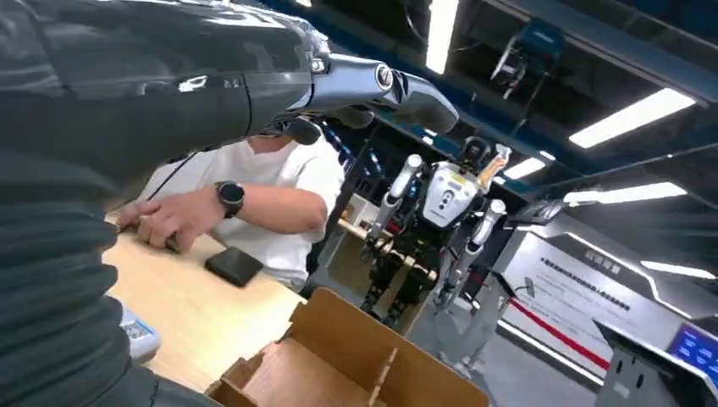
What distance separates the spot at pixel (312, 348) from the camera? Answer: 35.8 centimetres
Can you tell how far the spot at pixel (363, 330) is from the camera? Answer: 34.8 centimetres
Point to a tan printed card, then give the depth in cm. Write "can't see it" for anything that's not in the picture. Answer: can't see it
